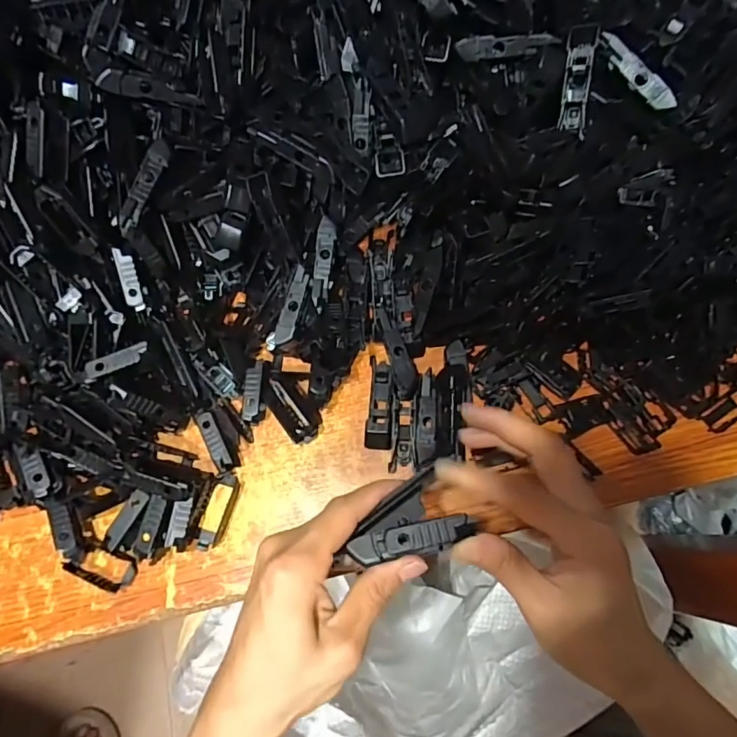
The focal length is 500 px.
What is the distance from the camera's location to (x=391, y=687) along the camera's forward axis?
1.382 feet

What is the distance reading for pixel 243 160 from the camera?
350 mm

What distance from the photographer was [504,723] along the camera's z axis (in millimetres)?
315

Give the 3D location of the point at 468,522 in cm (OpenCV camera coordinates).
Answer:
(4.9, 7.6, 24.6)

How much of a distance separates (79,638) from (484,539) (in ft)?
0.917

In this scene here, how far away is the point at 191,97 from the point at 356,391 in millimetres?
233

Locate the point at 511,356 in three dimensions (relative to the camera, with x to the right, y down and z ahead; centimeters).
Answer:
(10.2, -0.8, 35.6)

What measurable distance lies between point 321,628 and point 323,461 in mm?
142

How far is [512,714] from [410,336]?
25.4cm

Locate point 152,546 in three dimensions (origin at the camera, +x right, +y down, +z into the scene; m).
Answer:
(-0.141, 0.116, 0.326)

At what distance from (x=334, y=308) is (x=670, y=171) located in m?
0.250

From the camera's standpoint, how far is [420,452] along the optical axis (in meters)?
0.342

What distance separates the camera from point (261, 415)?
368mm

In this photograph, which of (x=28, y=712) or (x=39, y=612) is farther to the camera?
(x=28, y=712)

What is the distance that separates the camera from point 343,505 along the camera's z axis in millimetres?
245

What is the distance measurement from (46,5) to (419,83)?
250mm

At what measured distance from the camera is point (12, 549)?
0.350 metres

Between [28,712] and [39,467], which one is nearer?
[39,467]

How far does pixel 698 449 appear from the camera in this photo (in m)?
0.343

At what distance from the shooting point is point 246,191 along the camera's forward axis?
12.98 inches
